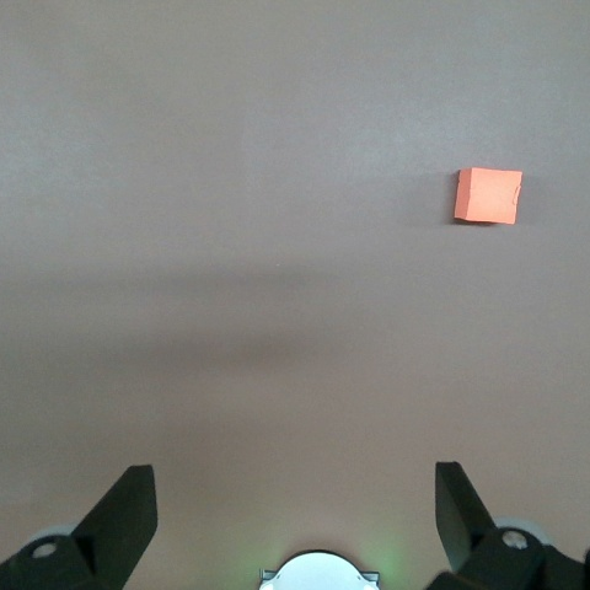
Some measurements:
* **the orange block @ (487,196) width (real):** 0.071m
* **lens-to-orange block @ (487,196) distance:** 0.569m
